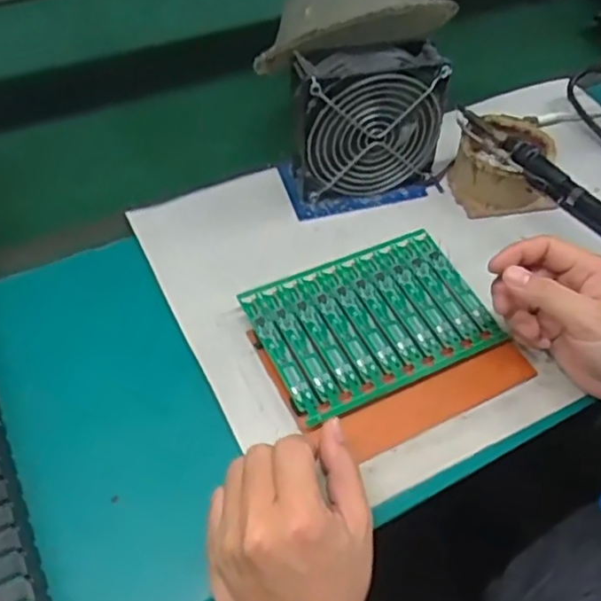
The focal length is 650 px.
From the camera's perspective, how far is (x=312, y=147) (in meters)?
0.527

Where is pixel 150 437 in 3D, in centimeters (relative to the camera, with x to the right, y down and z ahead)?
(-9.7, 9.0, 43.6)

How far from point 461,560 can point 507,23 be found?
66.0 centimetres

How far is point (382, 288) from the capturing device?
49.7 centimetres

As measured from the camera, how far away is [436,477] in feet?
1.349

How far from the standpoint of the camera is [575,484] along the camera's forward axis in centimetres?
71.0

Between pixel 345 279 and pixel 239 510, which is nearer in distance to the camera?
pixel 239 510

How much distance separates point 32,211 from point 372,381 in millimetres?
339

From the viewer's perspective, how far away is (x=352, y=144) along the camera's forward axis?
1.741 ft

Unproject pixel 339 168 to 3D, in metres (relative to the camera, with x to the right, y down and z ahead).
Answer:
(0.034, -0.109, 0.546)

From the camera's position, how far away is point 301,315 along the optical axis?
48.1 cm

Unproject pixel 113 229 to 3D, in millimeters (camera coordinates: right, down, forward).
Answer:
(-149, -57, 547)

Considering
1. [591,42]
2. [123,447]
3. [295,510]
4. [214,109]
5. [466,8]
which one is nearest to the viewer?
[295,510]

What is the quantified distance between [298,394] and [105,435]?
12.8 centimetres

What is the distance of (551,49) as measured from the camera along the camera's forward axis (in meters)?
0.762

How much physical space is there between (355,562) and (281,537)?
0.162 feet

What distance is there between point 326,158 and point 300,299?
0.125 m

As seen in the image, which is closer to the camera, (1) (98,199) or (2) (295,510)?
(2) (295,510)

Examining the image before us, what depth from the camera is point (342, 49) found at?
0.501m

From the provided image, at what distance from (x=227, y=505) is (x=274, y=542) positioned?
0.042 m

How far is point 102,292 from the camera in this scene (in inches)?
19.91

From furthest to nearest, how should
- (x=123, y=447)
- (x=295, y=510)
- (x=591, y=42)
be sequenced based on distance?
1. (x=591, y=42)
2. (x=123, y=447)
3. (x=295, y=510)

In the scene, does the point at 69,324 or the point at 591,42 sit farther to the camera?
the point at 591,42
